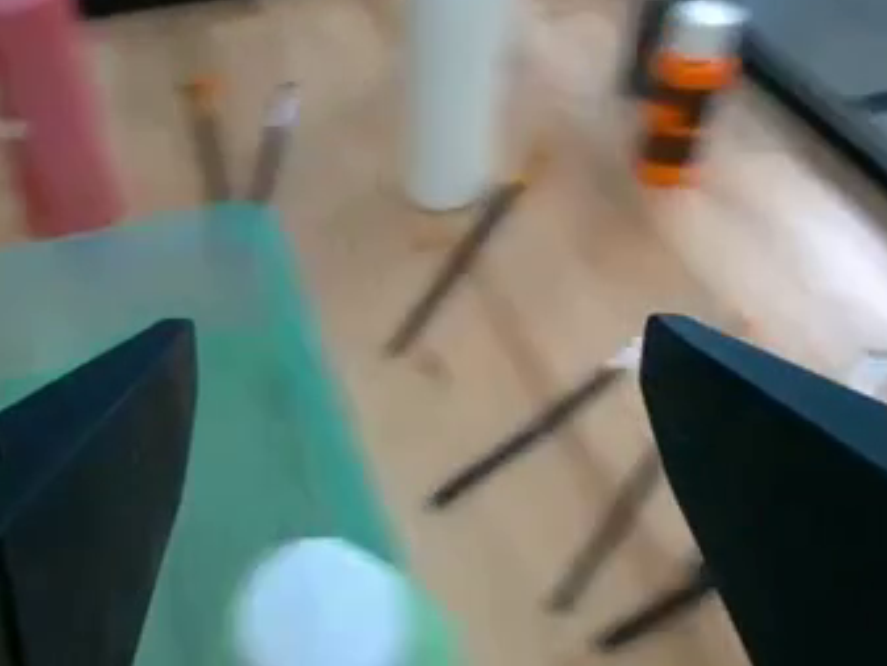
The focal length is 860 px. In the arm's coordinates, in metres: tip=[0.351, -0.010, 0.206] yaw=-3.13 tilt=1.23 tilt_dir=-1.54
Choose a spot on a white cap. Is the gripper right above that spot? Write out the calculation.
White cap: pixel (325, 604)
Where the gripper would land: below the image
Error right in the image ~ -0.019 m
Error up in the image ~ -0.007 m, ignoring height (the point only appears above the landing spot because of the viewpoint)
Image right, in the arm's axes = (cos(yaw), sin(yaw)) = (cos(-3.13), sin(-3.13)) = (-1.000, -0.012)
Image up, in the arm's axes = (-sin(yaw), cos(yaw)) = (0.012, -1.000)
Move = error right * image right + error up * image up = -0.019 * (-1.000, -0.012) + (-0.007) * (0.012, -1.000) = (0.019, 0.007) m
New position = tip + move = (0.351, -0.010) + (0.019, 0.007) = (0.370, -0.003) m
Distance to move = sqrt(0.019**2 + 0.007**2) = 0.02025 m
Lined up (within 0.02 m)? 0.02025 >= 0.02, so no
